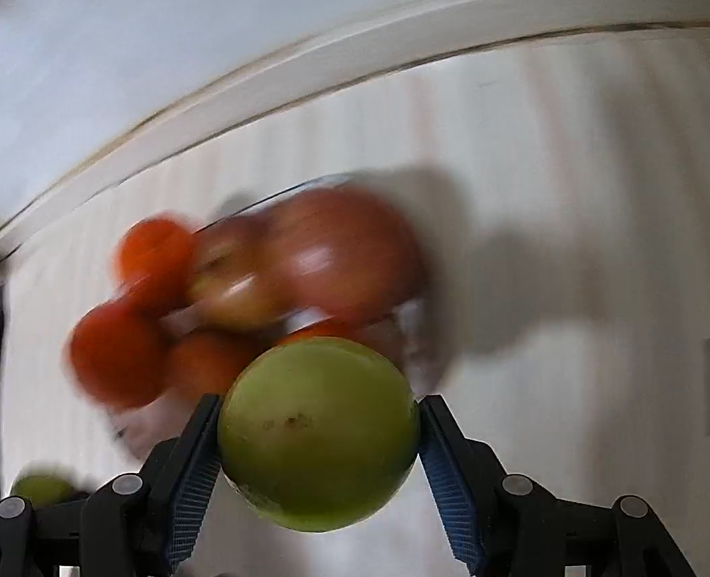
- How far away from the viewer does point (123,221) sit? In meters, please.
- 0.36 meters from the camera.
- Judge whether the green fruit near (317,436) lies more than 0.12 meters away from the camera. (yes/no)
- No.
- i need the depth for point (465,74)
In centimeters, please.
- About 24 centimeters from the camera.
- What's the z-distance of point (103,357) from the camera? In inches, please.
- The camera is 8 inches from point (103,357).
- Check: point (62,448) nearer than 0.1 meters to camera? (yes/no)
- No.
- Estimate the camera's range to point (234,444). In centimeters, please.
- The depth is 9 centimeters.
